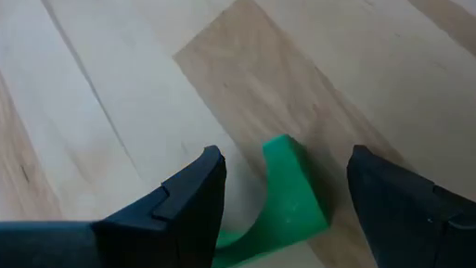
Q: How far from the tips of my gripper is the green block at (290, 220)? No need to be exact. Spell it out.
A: twenty-one millimetres
